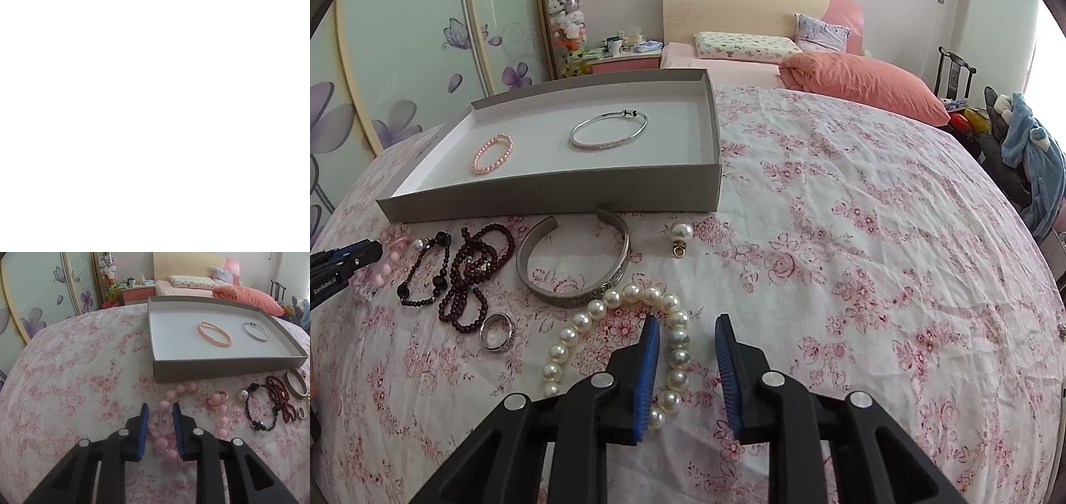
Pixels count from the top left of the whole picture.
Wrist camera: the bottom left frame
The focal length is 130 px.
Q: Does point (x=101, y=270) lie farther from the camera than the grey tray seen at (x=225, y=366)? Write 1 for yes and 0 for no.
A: 1
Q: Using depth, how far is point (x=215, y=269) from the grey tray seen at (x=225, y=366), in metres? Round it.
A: 2.23 m.
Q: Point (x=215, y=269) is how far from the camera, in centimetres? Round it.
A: 135 cm.
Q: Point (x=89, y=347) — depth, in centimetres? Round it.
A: 20 cm.
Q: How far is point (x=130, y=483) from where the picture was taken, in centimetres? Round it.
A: 9 cm.
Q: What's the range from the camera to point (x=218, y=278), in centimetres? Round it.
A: 145 cm.
